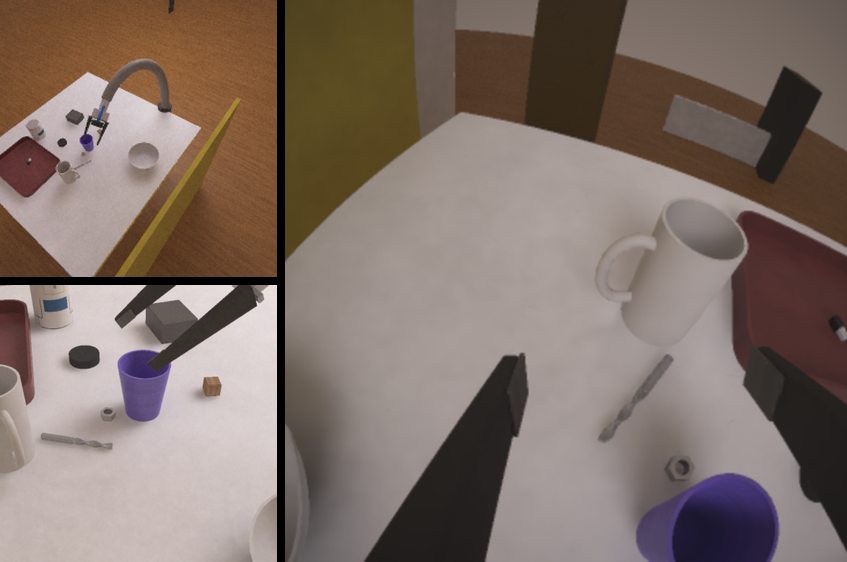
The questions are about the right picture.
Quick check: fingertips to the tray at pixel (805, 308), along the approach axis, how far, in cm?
25.8
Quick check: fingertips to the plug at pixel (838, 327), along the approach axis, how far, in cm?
22.7
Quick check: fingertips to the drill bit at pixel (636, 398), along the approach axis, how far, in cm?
13.6
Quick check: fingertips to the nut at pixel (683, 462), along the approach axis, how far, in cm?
9.7
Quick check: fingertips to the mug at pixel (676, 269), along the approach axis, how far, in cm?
14.0
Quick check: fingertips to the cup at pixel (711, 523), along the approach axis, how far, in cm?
4.6
